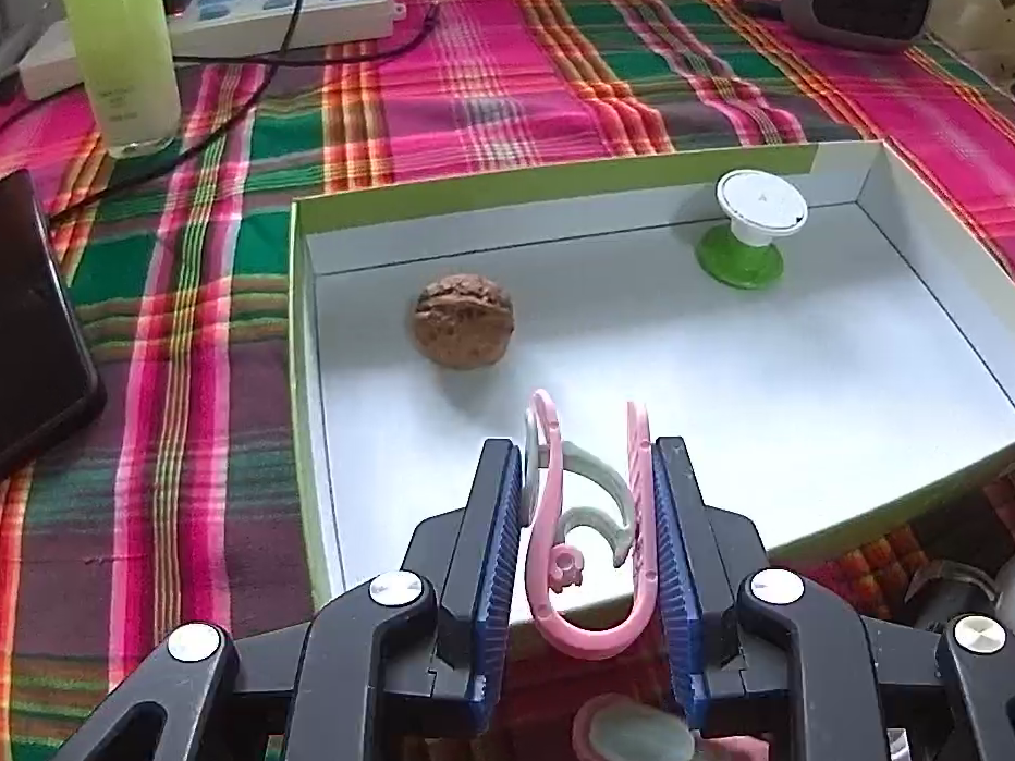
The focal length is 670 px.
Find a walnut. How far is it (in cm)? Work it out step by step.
Location: (463, 317)
Opposite edges: (412, 322), (513, 322)
Size in pixels = 513 - 412 = 101 px
Real size ≈ 3.1 cm
Distance = focal length * real size / size in pixels = 670 * 3.1 / 101 = 20.6 cm
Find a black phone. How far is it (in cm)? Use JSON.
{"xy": [10, 376], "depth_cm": 16.8}
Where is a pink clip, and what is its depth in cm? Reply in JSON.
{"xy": [554, 567], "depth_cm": 10.4}
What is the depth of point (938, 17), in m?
0.66
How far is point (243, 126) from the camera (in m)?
0.29
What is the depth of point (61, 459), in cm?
16.3
